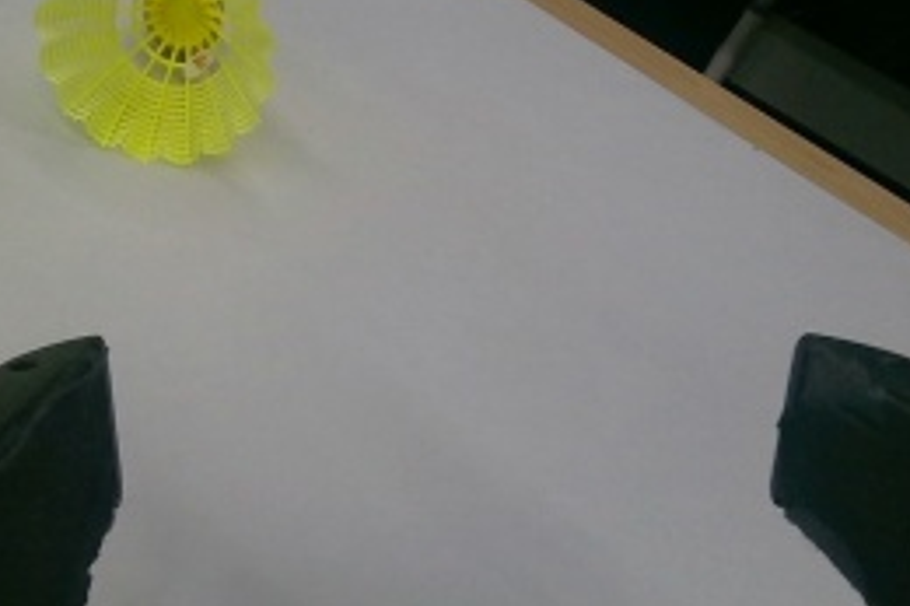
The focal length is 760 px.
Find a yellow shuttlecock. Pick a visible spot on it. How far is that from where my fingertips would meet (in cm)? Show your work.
Where the fingertips would meet: at (436, 363), depth: about 11.2 cm
Yellow shuttlecock: at (159, 47), depth: about 22.8 cm
Forward = object depth - fingertip depth = 22.8 - 11.2 = 11.6 cm
Right of the fingertips: about -7.4 cm
Down from the fingertips: about -8.8 cm
Distance = sqrt(forward^2 + right^2 + down^2) = sqrt(11.6^2 + (-7.4)^2 + (-8.8)^2) = 16.3 cm
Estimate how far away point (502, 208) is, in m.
0.265
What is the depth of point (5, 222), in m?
0.194
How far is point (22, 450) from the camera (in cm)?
7.1
